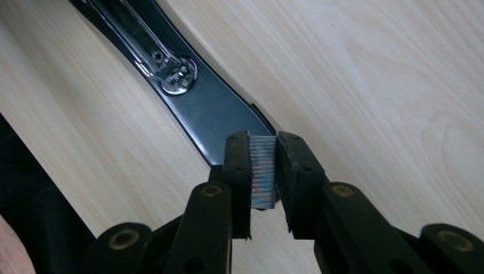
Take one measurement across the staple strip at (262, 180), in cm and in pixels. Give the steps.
Actual span ≈ 3.0 cm
Opposite edges: (262, 136), (262, 209)
Span in pixels = 209 - 136 = 73 px
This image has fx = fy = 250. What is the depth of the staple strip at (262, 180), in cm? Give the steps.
Depth = focal length × actual span / span in pixels = 250 × 3.0 / 73 = 10.3 cm
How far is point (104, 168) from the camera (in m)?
0.194
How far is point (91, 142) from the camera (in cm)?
19.5
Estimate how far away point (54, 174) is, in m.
0.200
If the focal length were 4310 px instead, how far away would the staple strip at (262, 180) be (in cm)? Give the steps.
Depth = focal length × actual span / span in pixels = 4310 × 3.0 / 73 = 177.1 cm
